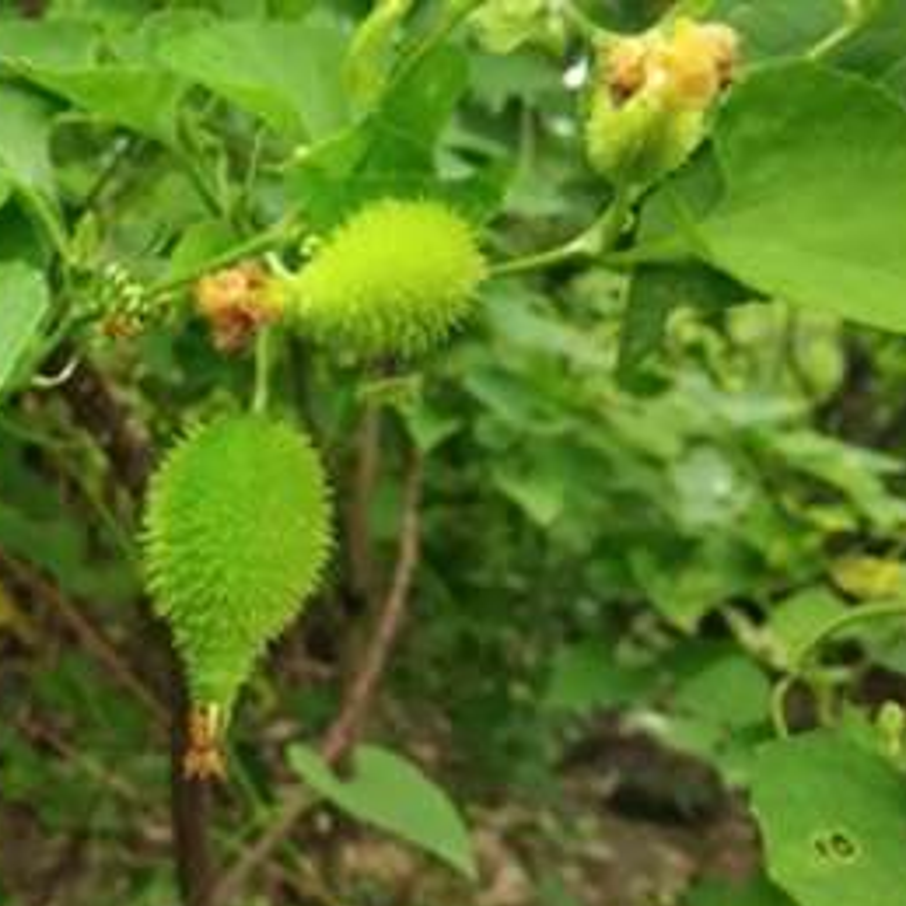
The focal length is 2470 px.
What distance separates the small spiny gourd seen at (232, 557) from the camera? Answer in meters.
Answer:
0.401 m
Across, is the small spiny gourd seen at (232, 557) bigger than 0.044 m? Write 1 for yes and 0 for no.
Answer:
0
